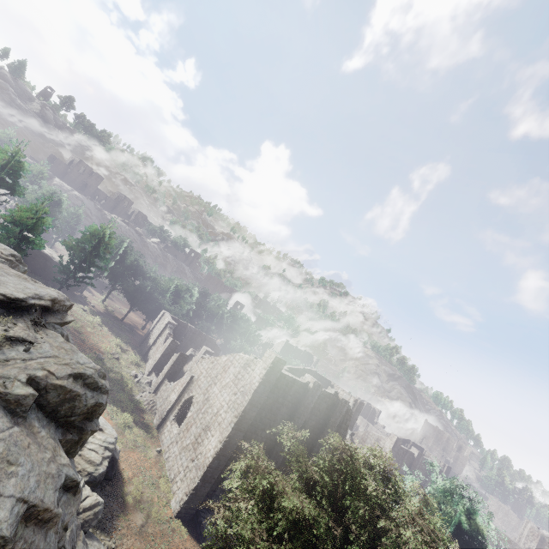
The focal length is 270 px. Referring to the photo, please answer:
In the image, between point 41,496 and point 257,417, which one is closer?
point 41,496

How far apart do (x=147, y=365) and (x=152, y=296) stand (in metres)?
16.6

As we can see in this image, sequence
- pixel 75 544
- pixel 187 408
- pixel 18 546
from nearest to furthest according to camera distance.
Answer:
1. pixel 18 546
2. pixel 75 544
3. pixel 187 408

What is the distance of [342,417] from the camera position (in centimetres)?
2633

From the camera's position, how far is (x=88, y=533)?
12.7 metres

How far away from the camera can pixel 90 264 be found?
103 feet

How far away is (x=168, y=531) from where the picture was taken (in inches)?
683

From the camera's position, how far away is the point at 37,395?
6.16m

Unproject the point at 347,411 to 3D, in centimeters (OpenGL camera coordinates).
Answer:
(710, -1324, -2656)

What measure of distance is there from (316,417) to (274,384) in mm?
6356

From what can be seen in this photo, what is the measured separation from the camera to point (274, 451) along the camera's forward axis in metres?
22.2

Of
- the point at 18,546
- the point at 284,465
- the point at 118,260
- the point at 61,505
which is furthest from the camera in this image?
the point at 118,260

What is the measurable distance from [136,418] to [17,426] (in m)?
24.1

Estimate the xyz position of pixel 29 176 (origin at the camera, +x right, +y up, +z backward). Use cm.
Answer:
(-4876, 1956, -5466)

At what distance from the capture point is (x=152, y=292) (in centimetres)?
5081

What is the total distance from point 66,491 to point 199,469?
1644cm

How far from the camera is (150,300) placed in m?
50.8

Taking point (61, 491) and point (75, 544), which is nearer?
point (61, 491)

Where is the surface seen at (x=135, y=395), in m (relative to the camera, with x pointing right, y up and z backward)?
(-14.83, -12.99, -29.38)

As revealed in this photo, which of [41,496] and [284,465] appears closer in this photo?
[41,496]

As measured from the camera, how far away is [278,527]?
892 cm

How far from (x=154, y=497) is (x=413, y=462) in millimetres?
39412

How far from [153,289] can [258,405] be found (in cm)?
3762
